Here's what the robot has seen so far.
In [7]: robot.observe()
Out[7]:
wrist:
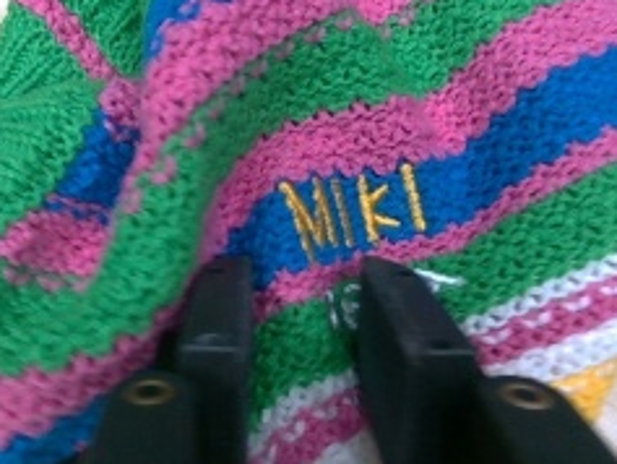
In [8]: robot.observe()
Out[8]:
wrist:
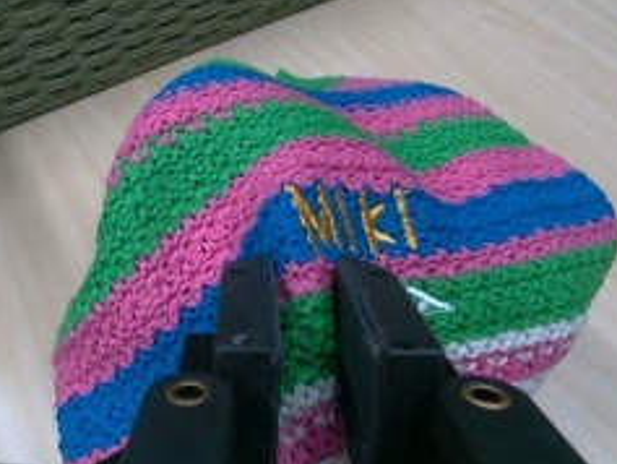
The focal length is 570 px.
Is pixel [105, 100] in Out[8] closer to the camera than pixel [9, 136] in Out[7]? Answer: no
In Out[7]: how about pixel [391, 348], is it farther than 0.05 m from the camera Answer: yes
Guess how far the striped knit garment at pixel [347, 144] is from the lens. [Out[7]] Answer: 0.101 m
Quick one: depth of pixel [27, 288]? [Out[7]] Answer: 0.085 m
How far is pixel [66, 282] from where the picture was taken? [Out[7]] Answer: 0.087 m
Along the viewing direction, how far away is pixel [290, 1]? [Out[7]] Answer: 0.096 m
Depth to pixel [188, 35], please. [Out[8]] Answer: 0.366 m
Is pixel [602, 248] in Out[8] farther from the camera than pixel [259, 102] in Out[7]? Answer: yes
